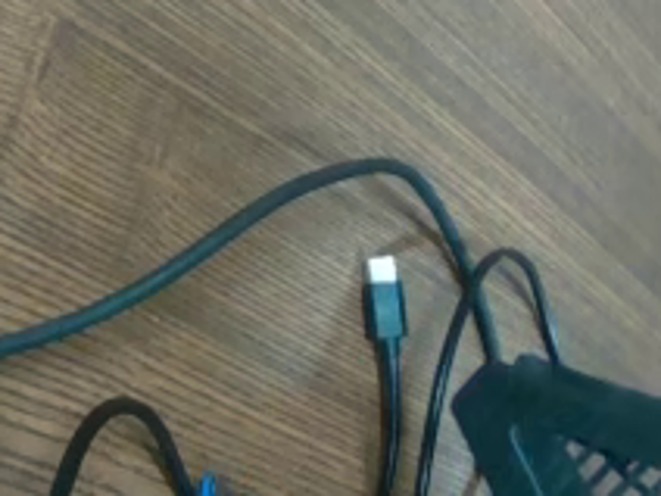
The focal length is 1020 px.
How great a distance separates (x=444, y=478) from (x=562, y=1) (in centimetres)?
18.0

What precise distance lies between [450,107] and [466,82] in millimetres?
12

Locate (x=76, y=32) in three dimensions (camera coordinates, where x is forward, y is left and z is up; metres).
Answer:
(0.223, 0.057, 0.048)

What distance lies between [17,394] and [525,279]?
0.20m

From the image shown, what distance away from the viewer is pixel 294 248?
26.8 cm

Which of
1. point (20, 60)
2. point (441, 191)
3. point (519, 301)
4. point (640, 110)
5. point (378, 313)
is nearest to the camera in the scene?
point (20, 60)

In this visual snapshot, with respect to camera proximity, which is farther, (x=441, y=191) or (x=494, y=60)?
(x=494, y=60)

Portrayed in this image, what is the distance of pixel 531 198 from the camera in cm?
35.7

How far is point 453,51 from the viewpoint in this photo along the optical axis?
0.33 m

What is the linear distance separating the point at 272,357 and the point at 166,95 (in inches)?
2.78

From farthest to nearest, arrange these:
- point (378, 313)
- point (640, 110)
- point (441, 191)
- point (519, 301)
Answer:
point (640, 110) > point (519, 301) > point (441, 191) > point (378, 313)

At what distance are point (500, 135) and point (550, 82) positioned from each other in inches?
1.59

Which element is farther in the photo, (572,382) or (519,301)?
(519,301)

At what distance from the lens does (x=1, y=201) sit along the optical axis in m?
0.20

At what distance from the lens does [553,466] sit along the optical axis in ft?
0.73

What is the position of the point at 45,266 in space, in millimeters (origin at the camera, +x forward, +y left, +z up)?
(210, 61, -4)

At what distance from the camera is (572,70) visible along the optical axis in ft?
1.26

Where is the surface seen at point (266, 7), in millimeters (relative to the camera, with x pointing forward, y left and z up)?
(270, 18, 62)

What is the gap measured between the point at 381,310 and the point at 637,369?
155 millimetres

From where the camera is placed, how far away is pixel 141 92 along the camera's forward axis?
0.23 m

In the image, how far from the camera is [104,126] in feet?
0.74

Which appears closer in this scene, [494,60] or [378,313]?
[378,313]

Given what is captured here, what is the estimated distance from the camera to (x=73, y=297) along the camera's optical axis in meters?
0.21
